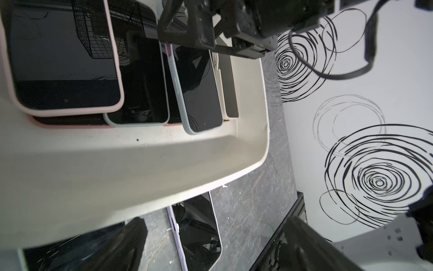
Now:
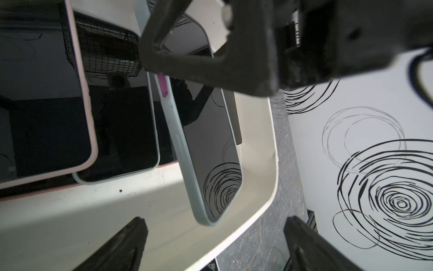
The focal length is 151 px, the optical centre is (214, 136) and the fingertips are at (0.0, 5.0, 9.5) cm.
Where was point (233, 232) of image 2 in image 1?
[225, 176]
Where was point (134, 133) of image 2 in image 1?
[149, 92]
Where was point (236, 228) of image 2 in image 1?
[228, 174]
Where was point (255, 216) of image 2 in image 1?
[245, 170]
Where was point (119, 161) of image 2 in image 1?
[138, 112]
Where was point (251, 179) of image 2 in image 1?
[244, 146]
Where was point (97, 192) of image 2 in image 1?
[120, 137]
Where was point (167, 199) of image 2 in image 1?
[174, 154]
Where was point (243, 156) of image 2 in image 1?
[239, 129]
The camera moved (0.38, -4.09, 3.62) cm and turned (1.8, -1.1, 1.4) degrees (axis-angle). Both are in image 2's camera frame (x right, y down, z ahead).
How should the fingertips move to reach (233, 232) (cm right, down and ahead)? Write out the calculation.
Match in image 1: (225, 176)
Lens distortion: small
With the camera's turn undone = (225, 176) rotated by (-1.8, 1.1, -1.4) degrees = (229, 181)
Disparity in y = 181 - 232 = -51 px
Pixels from centre = 181 - 136 = 45 px
Depth = (focal length · move down - pixels from centre · move ahead) / disparity = (151 · (-4.09) - 45 · 3.62) / (-51) = (-617.59 - 162.9) / (-51) = -780.49 / (-51) = 15.3 cm
Right of the camera ≈ 1.8 cm
Down from the camera ≈ 9.1 cm
From the fingertips = (right, down, depth) - fingertips = (1.8, 9.1, 15.3) - (0.0, 5.0, 9.5) = (1.8, 4.1, 5.8) cm
Between the fingers? no
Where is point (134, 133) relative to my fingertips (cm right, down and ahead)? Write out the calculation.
Match in image 1: (149, 92)
Lens distortion: small, but non-square pixels can throw off triangulation
Depth by eye ≈ 15.6 cm
Right of the camera = (x - centre x) · depth / focal length = (134 - 214) · 15.6 / 151 = -8.3 cm
Down from the camera = (y - centre y) · depth / focal length = (133 - 136) · 15.6 / 151 = -0.3 cm
From the fingertips = (right, down, depth) - fingertips = (-8.3, -0.3, 15.6) - (0.0, 5.0, 9.5) = (-8.3, -5.3, 6.1) cm
Between the fingers? no
